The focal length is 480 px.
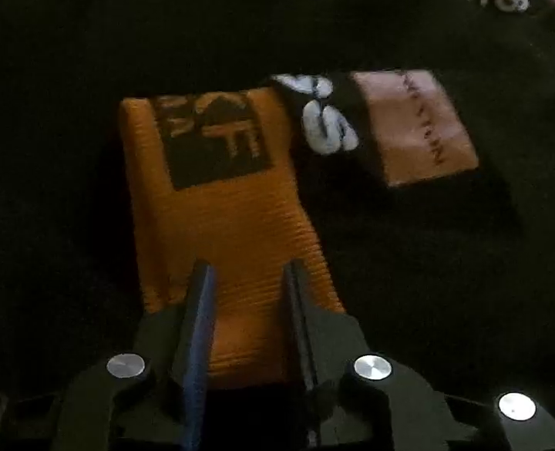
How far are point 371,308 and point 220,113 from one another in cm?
7.3

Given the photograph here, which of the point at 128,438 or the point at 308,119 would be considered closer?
the point at 128,438

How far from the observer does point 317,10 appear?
175mm

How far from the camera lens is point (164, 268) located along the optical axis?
4.78 inches

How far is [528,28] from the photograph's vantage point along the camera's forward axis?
0.230m

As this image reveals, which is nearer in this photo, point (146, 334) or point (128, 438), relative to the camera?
point (128, 438)

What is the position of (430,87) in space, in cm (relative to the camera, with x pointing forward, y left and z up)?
(17.8, -6.2, 5.4)

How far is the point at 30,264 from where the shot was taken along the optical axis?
0.359 feet

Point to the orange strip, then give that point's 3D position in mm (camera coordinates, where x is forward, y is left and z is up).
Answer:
[220,204], at (129, 15, 6)

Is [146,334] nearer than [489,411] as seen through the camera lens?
No

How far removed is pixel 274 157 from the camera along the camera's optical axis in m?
0.139

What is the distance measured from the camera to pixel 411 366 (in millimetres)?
135

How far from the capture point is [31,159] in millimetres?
116

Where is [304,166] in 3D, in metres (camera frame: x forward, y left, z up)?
(0.144, -0.008, 0.018)

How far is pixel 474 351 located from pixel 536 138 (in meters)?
0.107

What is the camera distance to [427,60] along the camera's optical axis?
0.186 metres

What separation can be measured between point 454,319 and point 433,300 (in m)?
0.010

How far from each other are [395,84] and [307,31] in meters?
0.039
